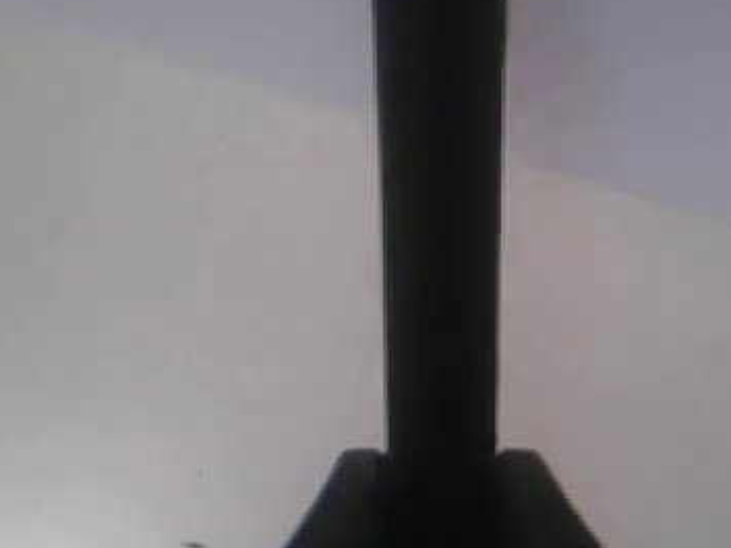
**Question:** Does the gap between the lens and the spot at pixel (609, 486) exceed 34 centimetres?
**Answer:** Nope.

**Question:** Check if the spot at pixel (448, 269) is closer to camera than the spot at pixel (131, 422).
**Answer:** Yep.

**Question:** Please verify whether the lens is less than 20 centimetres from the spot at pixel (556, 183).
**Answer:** Yep.

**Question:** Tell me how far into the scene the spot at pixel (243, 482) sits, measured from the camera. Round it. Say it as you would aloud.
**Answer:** Twenty-two centimetres.

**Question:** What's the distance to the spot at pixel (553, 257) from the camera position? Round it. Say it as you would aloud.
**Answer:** Eighteen centimetres.

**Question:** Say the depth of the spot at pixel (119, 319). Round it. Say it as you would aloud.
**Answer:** Twenty centimetres.

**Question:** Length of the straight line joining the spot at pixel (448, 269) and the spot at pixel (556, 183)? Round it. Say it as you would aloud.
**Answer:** Seven centimetres.

